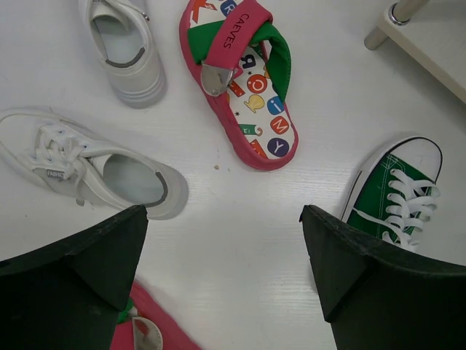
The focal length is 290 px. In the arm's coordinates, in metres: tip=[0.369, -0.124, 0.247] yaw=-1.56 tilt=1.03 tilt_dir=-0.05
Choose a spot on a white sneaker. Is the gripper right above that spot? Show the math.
White sneaker: pixel (67, 160)
Where the gripper would land: (213, 215)
Gap right in the image ≈ -0.150 m
Gap up in the image ≈ 0.056 m
Image right, in the arm's axes = (cos(yaw), sin(yaw)) = (cos(-1.56), sin(-1.56)) = (0.011, -1.000)
Image up, in the arm's axes = (-sin(yaw), cos(yaw)) = (1.000, 0.011)
Move = gap right × image right + gap up × image up = -0.150 × (0.011, -1.000) + 0.056 × (1.000, 0.011) = (0.054, 0.151) m
New position = tip + move = (0.369, -0.124) + (0.054, 0.151) = (0.423, 0.027) m
Length of the move = √(0.054² + 0.151²) = 0.160 m
Lined up (within 0.02 m)? 0.160 ≥ 0.02, so no
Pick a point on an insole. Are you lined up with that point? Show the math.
Insole: pixel (128, 178)
Where the gripper would land: (213, 215)
Gap right in the image ≈ -0.110 m
Gap up in the image ≈ 0.049 m
Image right, in the arm's axes = (cos(yaw), sin(yaw)) = (cos(-1.56), sin(-1.56)) = (0.011, -1.000)
Image up, in the arm's axes = (-sin(yaw), cos(yaw)) = (1.000, 0.011)
Move = gap right × image right + gap up × image up = -0.110 × (0.011, -1.000) + 0.049 × (1.000, 0.011) = (0.048, 0.111) m
New position = tip + move = (0.369, -0.124) + (0.048, 0.111) = (0.417, -0.013) m
Length of the move = √(0.048² + 0.111²) = 0.121 m
Lined up (within 0.02 m)? 0.121 ≥ 0.02, so no
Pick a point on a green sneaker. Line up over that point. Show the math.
Green sneaker: pixel (390, 203)
Where the gripper would land: (213, 215)
Gap right in the image ≈ 0.216 m
Gap up in the image ≈ 0.013 m
Image right, in the arm's axes = (cos(yaw), sin(yaw)) = (cos(-1.56), sin(-1.56)) = (0.011, -1.000)
Image up, in the arm's axes = (-sin(yaw), cos(yaw)) = (1.000, 0.011)
Move = gap right × image right + gap up × image up = 0.216 × (0.011, -1.000) + 0.013 × (1.000, 0.011) = (0.015, -0.216) m
New position = tip + move = (0.369, -0.124) + (0.015, -0.216) = (0.384, -0.340) m
Length of the move = √(0.015² + (-0.216)²) = 0.217 m
Lined up before moving (within 0.02 m)? 0.217 ≥ 0.02, so no
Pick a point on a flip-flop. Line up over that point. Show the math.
Flip-flop: pixel (243, 84)
Where the gripper would land: (213, 215)
Gap right in the image ≈ 0.037 m
Gap up in the image ≈ 0.166 m
Image right, in the arm's axes = (cos(yaw), sin(yaw)) = (cos(-1.56), sin(-1.56)) = (0.011, -1.000)
Image up, in the arm's axes = (-sin(yaw), cos(yaw)) = (1.000, 0.011)
Move = gap right × image right + gap up × image up = 0.037 × (0.011, -1.000) + 0.166 × (1.000, 0.011) = (0.166, -0.035) m
New position = tip + move = (0.369, -0.124) + (0.166, -0.035) = (0.535, -0.159) m
Length of the move = √(0.166² + (-0.035)²) = 0.170 m
Lined up before moving (within 0.02 m)? 0.170 ≥ 0.02, so no
